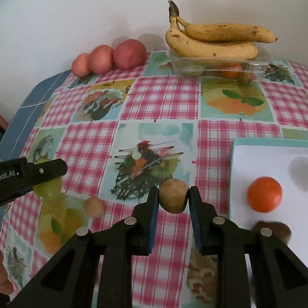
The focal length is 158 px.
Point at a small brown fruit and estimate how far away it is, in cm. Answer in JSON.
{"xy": [174, 195], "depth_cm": 10.7}
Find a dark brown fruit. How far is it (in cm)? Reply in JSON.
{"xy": [282, 230], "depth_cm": 10.9}
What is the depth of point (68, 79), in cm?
38.1
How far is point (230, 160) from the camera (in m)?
0.155
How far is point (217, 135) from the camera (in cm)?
20.1
